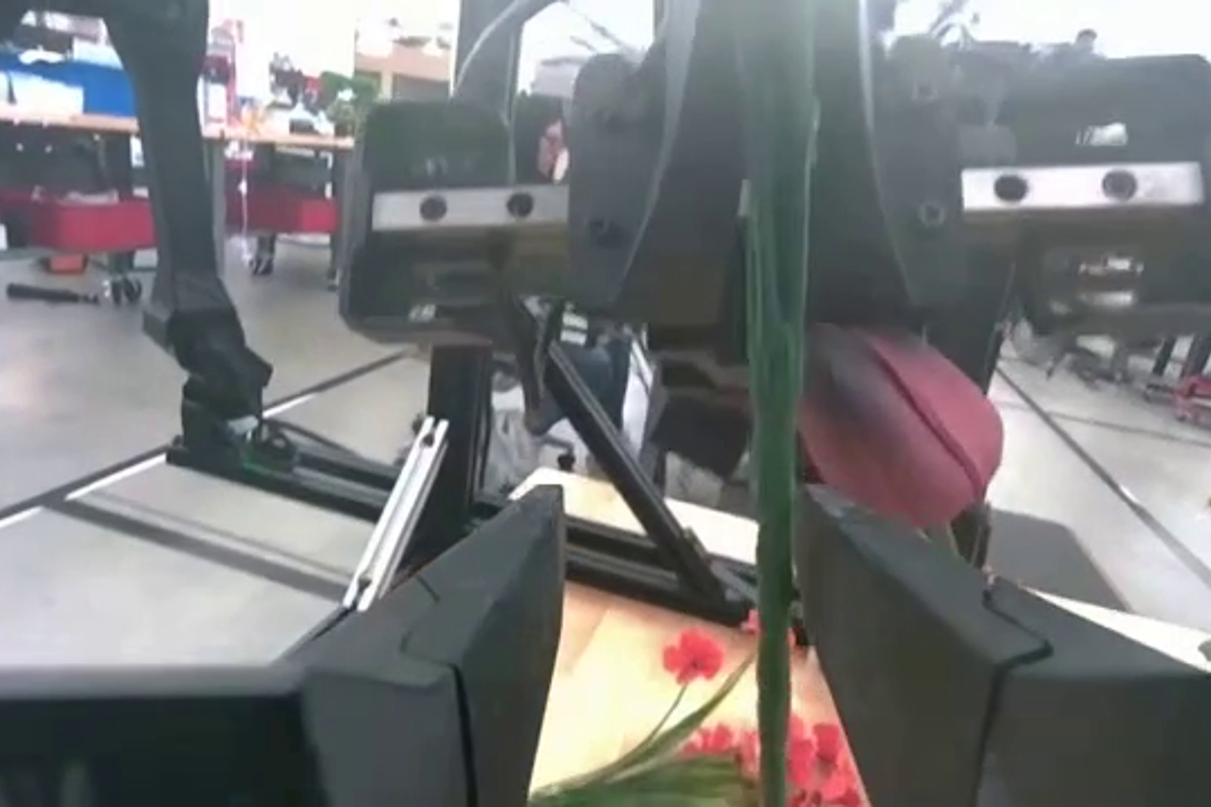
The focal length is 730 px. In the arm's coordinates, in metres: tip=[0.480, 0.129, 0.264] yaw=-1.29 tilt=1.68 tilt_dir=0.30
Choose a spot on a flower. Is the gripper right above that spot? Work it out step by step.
Flower: at (696, 653)
Where the gripper would land: (692, 522)
Offset right in the image ≈ 0.064 m
Offset up in the image ≈ 0.287 m (measured in the arm's xy plane; from this camera angle, the point appears below the landing spot)
Image right, in the arm's axes = (cos(yaw), sin(yaw)) = (cos(-1.29), sin(-1.29)) = (0.277, -0.961)
Image up, in the arm's axes = (-sin(yaw), cos(yaw)) = (0.961, 0.277)
Move = offset right * image right + offset up * image up = 0.064 * (0.277, -0.961) + 0.287 * (0.961, 0.277) = (0.294, 0.018) m
New position = tip + move = (0.480, 0.129) + (0.294, 0.018) = (0.774, 0.147) m
Length of the move = sqrt(0.294^2 + 0.018^2) = 0.295 m
Lined up (within 0.02 m)? 0.295 >= 0.02, so no
